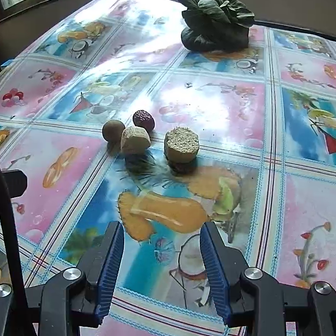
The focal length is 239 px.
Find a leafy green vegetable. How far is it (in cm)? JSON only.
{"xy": [214, 20], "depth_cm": 33.7}
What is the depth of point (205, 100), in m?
0.264
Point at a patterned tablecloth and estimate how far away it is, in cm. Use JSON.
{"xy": [330, 195], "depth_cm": 16.0}
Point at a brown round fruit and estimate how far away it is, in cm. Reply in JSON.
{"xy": [113, 130], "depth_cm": 22.3}
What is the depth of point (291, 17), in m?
0.872
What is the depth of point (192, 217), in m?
0.171
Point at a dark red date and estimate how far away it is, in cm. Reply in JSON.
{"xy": [143, 119], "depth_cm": 22.8}
